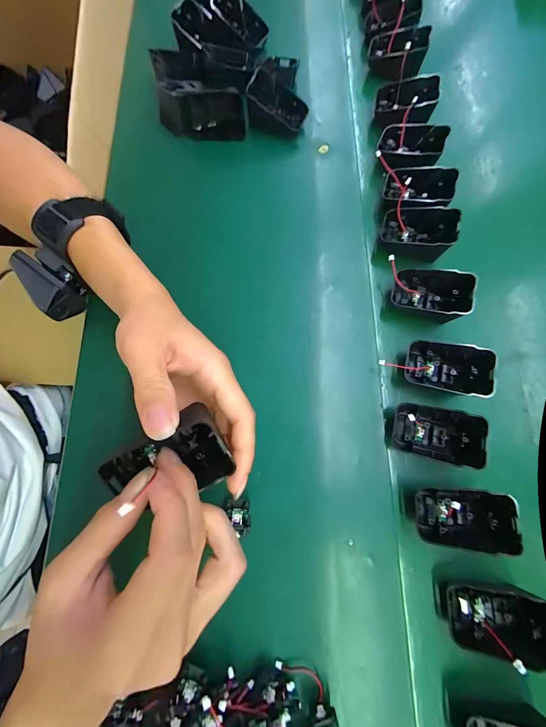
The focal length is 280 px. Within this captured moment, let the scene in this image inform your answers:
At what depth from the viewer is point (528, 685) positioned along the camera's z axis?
22.0 centimetres

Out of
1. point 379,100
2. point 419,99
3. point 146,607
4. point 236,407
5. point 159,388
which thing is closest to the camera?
point 146,607

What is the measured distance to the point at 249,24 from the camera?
0.358 metres

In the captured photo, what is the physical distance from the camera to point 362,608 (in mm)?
229

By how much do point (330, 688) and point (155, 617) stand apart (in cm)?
19.1

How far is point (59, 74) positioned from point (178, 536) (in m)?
0.891

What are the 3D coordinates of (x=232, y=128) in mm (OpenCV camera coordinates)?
(-49, -282, 338)

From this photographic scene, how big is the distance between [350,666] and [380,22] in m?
0.706

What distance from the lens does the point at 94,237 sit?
0.708 ft

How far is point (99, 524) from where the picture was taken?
14.6 centimetres

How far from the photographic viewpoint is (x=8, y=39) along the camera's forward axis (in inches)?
20.40

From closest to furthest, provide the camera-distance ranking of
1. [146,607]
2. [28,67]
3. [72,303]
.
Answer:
[146,607] → [72,303] → [28,67]

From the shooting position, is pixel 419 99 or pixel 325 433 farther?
pixel 419 99

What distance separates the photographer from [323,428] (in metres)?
0.260

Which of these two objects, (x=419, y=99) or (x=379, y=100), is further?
(x=379, y=100)

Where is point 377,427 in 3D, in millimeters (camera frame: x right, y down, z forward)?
(95, 58, 257)

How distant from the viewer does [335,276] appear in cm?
29.9

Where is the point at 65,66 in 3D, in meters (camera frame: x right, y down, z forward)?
(-0.417, -0.597, 0.565)

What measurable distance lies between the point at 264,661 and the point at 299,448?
15.9 cm

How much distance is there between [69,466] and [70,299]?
142 mm

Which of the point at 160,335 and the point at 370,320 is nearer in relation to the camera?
the point at 160,335

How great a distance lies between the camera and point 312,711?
0.205 meters

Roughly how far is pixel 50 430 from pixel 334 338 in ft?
1.161
